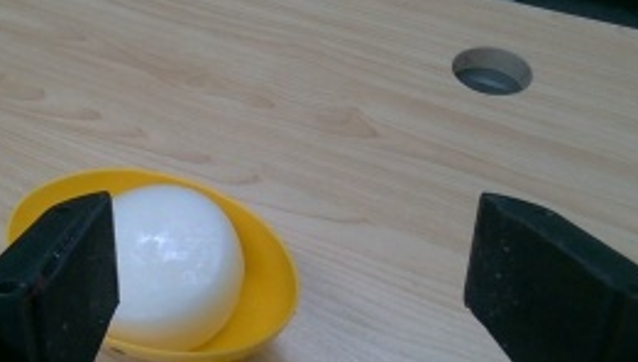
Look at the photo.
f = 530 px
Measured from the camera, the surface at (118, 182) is 22.7 cm away.
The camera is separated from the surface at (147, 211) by 19.9 cm.
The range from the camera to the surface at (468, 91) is 35.4 cm.
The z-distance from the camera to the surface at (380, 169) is 30.8 cm.
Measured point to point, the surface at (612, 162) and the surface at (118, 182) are 26.7 cm apart.
